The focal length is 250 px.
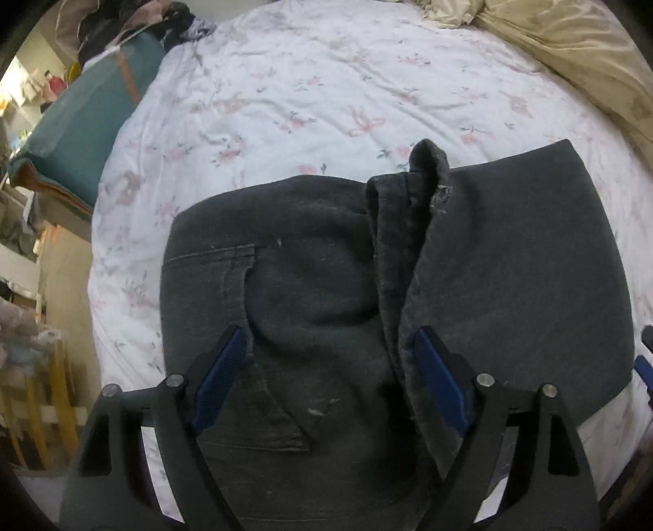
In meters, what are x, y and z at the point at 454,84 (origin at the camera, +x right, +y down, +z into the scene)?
(0.184, -0.257, 0.261)

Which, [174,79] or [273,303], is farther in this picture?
[174,79]

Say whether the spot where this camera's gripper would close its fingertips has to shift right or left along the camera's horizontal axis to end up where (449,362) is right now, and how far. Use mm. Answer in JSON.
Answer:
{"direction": "right", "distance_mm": 44}

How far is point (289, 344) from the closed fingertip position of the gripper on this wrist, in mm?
23

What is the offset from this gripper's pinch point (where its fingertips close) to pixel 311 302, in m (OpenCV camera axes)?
(-0.008, -0.012, 0.006)

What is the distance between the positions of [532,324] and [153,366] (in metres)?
0.32

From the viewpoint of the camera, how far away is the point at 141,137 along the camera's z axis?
0.31 meters

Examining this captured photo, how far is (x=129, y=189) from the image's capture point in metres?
0.29

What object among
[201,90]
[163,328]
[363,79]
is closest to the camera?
[163,328]

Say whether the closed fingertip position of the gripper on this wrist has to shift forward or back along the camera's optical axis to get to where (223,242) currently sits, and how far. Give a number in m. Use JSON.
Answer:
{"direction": "forward", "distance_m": 0.027}

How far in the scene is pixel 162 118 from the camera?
0.33 meters

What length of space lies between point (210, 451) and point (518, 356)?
0.22 meters

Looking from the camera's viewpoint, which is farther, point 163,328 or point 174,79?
point 174,79

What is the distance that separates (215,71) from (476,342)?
0.62 meters

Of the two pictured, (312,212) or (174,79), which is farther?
(174,79)

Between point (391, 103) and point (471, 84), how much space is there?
147mm

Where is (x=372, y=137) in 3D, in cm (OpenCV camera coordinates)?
(5.0, -13.7, 25.2)

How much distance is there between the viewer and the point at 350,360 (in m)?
0.12

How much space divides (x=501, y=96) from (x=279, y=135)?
329 millimetres

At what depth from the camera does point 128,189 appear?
0.29 meters

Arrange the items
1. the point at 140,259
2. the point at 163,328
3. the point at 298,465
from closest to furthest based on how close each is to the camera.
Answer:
the point at 298,465 → the point at 163,328 → the point at 140,259

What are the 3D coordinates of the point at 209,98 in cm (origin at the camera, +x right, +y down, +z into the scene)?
(-20.1, -27.9, 32.9)

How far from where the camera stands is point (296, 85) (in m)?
0.31

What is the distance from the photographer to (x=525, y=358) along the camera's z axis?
0.370 ft

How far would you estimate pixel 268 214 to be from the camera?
0.502 ft

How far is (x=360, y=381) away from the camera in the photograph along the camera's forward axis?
122 mm

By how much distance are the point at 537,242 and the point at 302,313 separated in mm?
175
